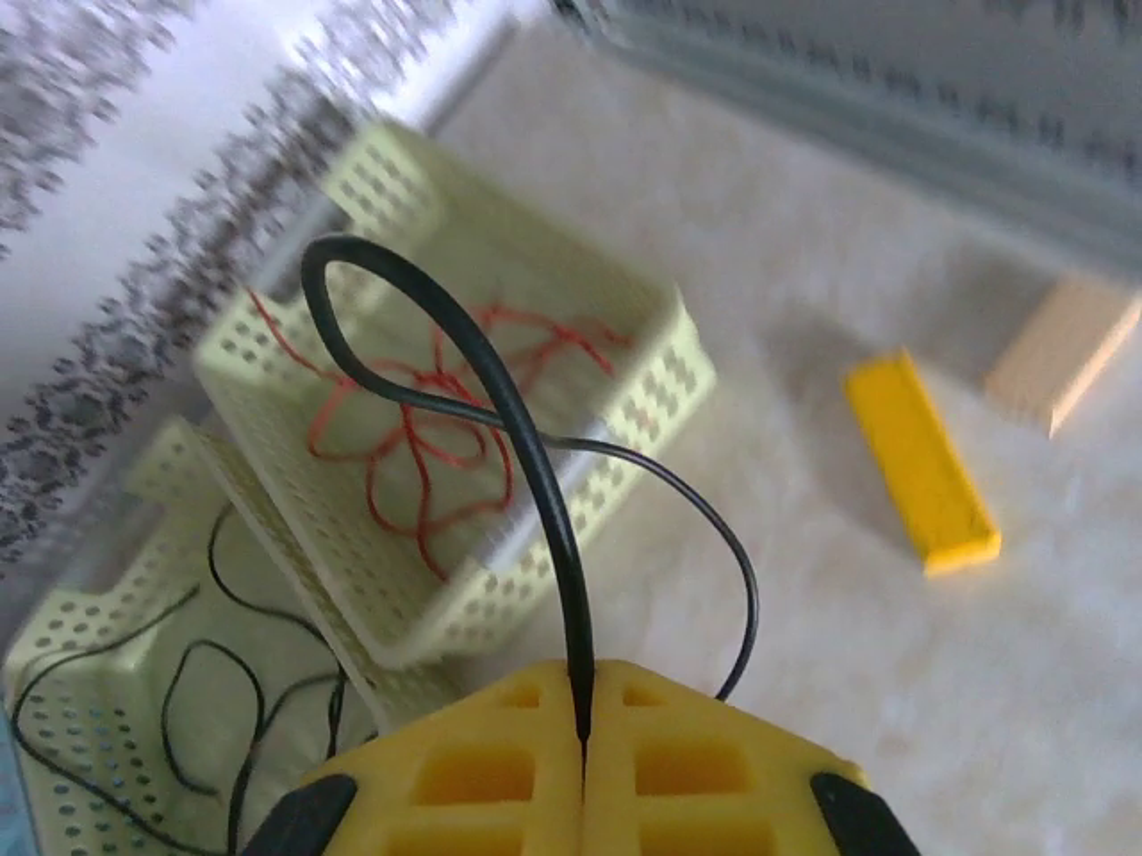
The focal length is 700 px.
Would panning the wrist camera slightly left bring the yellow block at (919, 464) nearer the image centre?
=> no
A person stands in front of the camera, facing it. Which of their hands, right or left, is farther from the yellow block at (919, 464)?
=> right
